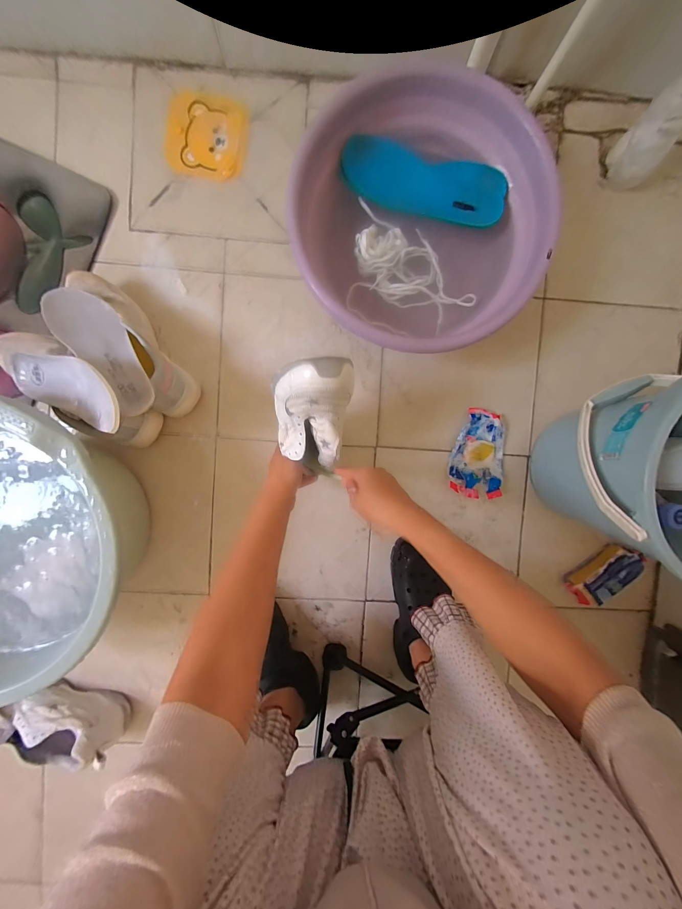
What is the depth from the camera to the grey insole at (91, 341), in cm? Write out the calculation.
Edges: (50, 291), (152, 405)
True size parallel to the image plane ≈ 22.6 cm
Size in the image = √((152 − 50)² + (405 − 291)²) = 153 px
Focal length ≈ 300 px
Depth = focal length × true size / size in the image = 300 × 22.6 / 153 = 44.3 cm
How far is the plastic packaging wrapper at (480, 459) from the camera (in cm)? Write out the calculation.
Edges: (479, 408), (474, 499)
True size parallel to the image plane ≈ 17.3 cm
Size in the image = √((479 − 474)² + (499 − 408)²) = 91 px
Depth = focal length × true size / size in the image = 300 × 17.3 / 91 = 57.0 cm
